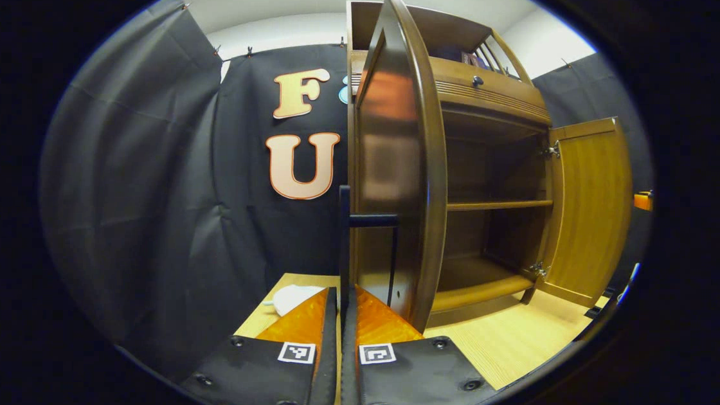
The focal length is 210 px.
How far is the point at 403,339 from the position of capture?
0.073 meters

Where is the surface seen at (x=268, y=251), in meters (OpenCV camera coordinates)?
(-0.431, 0.268, 0.886)

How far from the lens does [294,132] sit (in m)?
0.791

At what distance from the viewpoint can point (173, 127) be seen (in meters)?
0.483

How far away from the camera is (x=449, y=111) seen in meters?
0.367

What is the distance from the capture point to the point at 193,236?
0.614 m

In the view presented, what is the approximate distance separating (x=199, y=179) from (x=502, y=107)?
1069 mm

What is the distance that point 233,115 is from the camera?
780 mm

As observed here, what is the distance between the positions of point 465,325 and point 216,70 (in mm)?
1604

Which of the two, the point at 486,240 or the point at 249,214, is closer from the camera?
the point at 486,240

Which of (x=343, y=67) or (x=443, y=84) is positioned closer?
(x=443, y=84)

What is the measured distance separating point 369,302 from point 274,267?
3.058ft

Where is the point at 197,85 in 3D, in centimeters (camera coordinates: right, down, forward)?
(-73.1, -61.3, 56.4)

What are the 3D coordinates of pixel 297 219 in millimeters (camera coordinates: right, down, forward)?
(-273, 87, 868)

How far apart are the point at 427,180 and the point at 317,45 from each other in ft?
4.008

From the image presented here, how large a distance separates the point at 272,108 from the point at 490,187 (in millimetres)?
1018

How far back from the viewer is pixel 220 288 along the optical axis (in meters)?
0.692

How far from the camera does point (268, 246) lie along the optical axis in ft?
2.902

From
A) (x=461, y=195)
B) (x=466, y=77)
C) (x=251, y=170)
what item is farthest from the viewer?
(x=251, y=170)

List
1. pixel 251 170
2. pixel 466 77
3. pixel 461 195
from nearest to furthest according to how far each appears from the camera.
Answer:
1. pixel 466 77
2. pixel 461 195
3. pixel 251 170

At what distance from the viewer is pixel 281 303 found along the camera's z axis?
0.451 m

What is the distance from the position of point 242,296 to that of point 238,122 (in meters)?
0.980

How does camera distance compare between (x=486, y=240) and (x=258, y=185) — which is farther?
(x=258, y=185)
